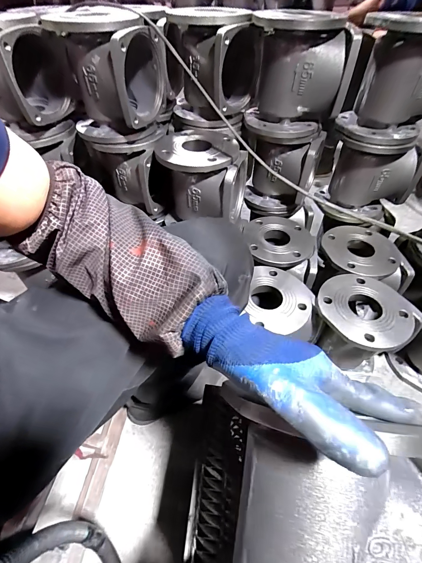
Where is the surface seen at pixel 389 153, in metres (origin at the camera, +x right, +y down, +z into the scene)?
(0.389, -0.279, 0.618)

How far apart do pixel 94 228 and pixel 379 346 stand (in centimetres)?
51.1

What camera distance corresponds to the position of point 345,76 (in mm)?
554

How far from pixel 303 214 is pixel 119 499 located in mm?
820

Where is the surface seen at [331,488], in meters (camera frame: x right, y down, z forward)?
(0.087, 0.149, 0.204)

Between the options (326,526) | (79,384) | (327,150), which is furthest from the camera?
(327,150)

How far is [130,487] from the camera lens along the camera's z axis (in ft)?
1.76

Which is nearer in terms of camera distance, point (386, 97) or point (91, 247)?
point (91, 247)

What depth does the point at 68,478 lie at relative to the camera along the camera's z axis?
21.36 inches

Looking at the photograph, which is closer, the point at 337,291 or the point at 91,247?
the point at 91,247

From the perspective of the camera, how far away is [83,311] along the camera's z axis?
0.30m

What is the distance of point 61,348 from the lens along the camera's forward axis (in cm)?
29.2

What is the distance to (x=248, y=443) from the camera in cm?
25.7

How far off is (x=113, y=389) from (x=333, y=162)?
48.35 inches

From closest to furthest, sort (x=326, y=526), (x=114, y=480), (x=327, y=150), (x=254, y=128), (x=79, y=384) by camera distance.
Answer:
1. (x=326, y=526)
2. (x=79, y=384)
3. (x=114, y=480)
4. (x=254, y=128)
5. (x=327, y=150)

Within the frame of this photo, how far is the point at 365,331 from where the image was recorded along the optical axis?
0.53 meters

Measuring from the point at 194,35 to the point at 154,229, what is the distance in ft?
1.76

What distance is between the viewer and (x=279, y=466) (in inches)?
8.70

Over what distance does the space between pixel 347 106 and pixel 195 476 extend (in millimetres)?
863

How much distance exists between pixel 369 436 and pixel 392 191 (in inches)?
28.46

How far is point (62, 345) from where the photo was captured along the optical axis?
293 millimetres

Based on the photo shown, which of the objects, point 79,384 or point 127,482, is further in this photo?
point 127,482

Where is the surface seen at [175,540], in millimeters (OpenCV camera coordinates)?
(-62, 443, 485)
